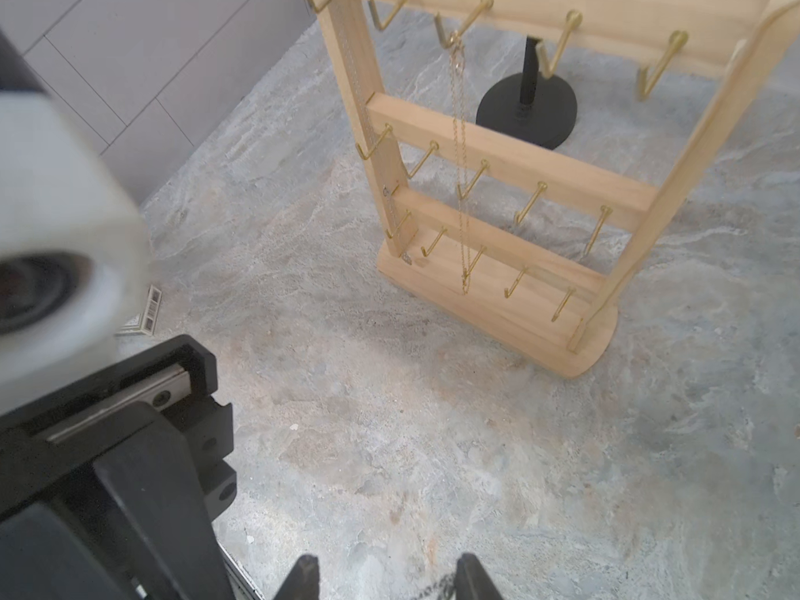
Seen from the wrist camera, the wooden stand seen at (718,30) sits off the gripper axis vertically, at 0.121 m up.
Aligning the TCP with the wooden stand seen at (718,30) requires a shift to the right.
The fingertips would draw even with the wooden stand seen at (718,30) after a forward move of 0.107 m.
